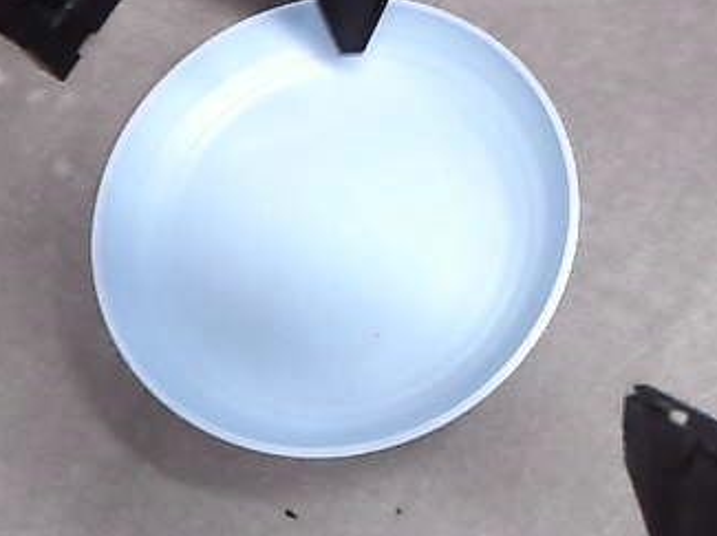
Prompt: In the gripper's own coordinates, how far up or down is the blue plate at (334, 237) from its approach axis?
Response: Down 8.1 centimetres.

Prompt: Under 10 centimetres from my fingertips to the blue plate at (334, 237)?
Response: No.

